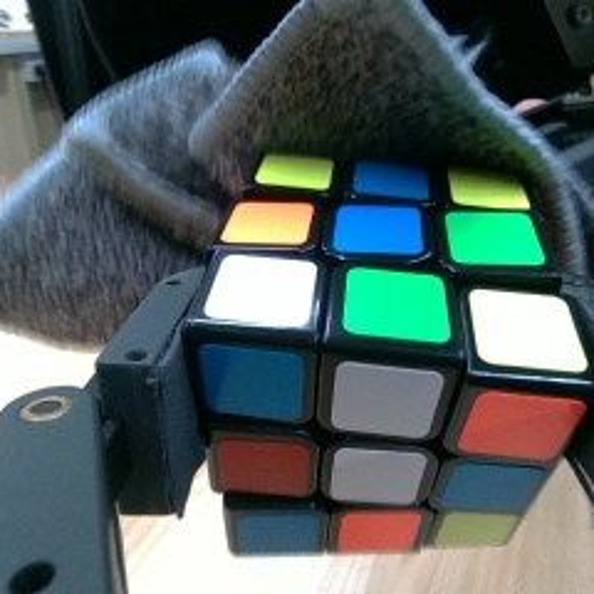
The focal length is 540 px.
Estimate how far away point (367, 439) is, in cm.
8.5
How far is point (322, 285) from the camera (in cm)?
8.3
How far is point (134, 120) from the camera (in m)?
0.126
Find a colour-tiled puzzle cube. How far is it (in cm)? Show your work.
Position in the image: (397, 379)
Opposite edges: (186, 353), (585, 353)
Size in the image = 585 - 186 = 399 px
Actual size ≈ 5.7 cm
Distance from the camera = focal length × actual size / size in the image = 540 × 5.7 / 399 = 7.7 cm
